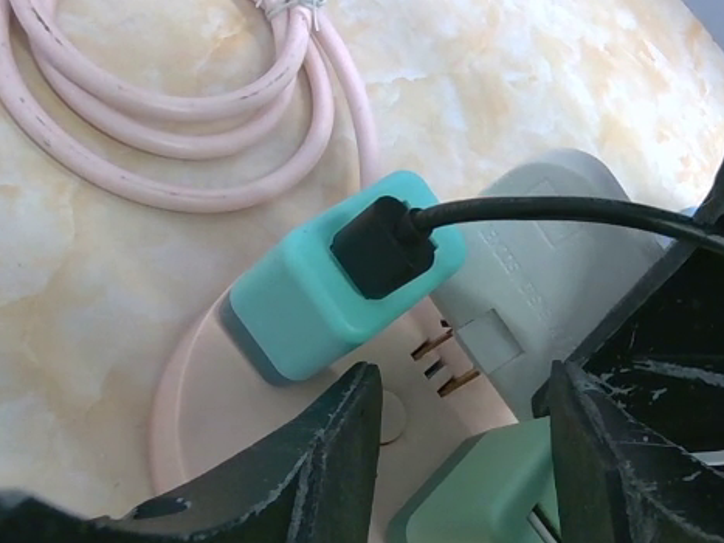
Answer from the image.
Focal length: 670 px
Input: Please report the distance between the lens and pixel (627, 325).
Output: 13.8 cm.
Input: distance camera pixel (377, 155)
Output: 23.8 cm.
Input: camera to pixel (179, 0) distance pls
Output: 22.9 cm.
